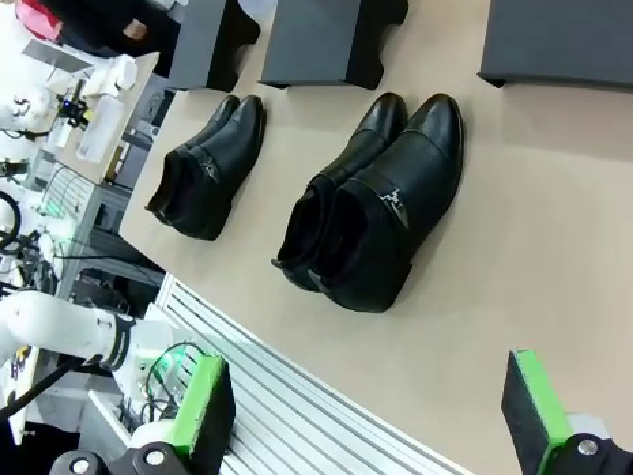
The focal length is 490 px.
Pixel (566, 157) and pixel (620, 425): which of them is farther from the lens?
pixel (566, 157)
Pixel (575, 279) and pixel (19, 336): which of them is farther from the lens?
pixel (19, 336)
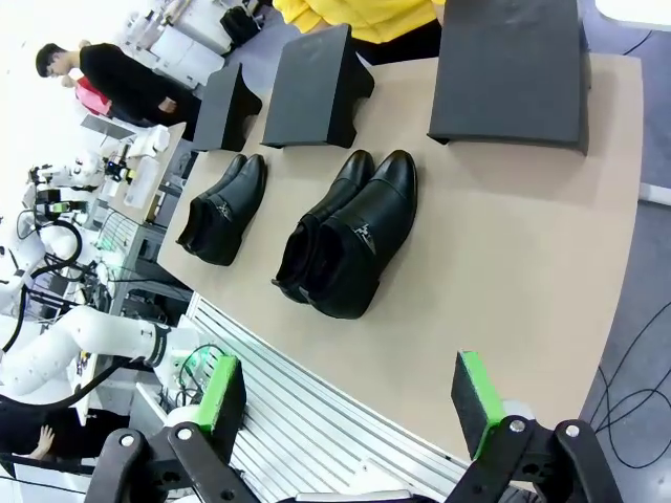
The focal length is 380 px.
Pixel (584, 81) and pixel (114, 141): which of them is farther from the lens?
pixel (114, 141)
Pixel (641, 121) and pixel (180, 159): which of them is farther from the lens?
pixel (180, 159)
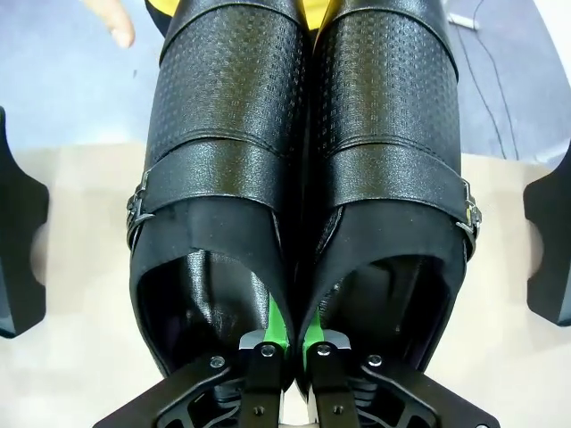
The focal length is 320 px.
Pixel (82, 105) and pixel (352, 325): which of them is farther from the lens?
pixel (82, 105)
Pixel (58, 182) and pixel (352, 244): which of them is farther from the lens?
pixel (58, 182)
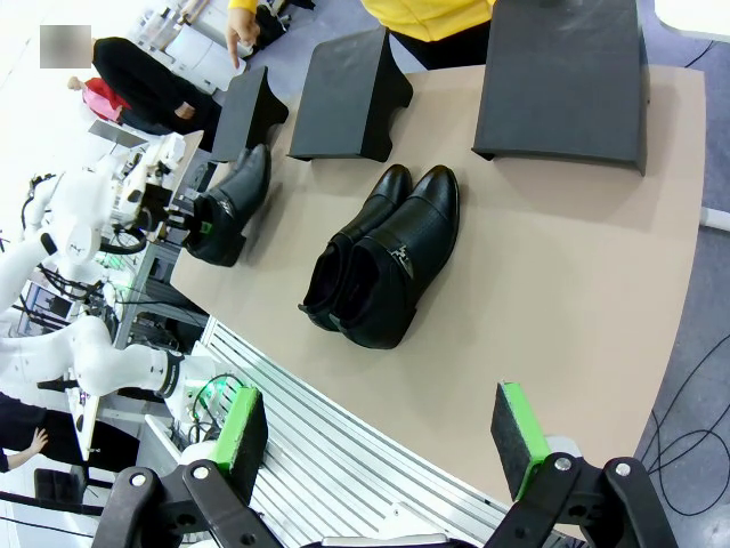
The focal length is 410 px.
Pixel (505, 45) and pixel (459, 505): which of them is farther from the lens?
pixel (459, 505)
Pixel (687, 351) and pixel (160, 210): which of them is farther from the lens?
pixel (687, 351)
